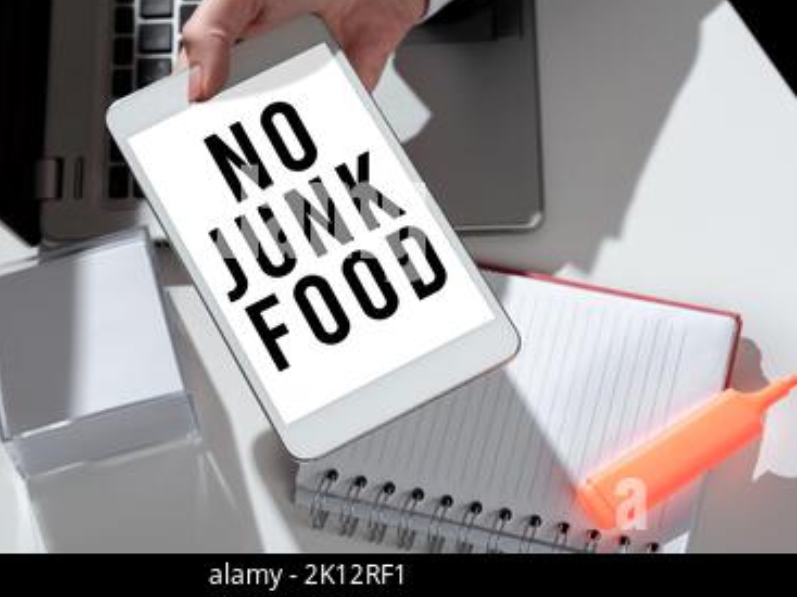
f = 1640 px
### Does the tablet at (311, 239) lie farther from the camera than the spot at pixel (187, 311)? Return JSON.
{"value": false}

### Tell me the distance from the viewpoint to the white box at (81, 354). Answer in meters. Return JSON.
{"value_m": 0.841}

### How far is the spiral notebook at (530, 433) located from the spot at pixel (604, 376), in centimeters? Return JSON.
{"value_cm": 4.9}

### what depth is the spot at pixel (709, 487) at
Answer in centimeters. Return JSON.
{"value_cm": 86.7}

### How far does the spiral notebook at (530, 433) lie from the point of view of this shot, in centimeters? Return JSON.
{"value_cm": 85.8}

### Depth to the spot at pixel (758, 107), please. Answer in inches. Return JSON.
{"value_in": 35.4}

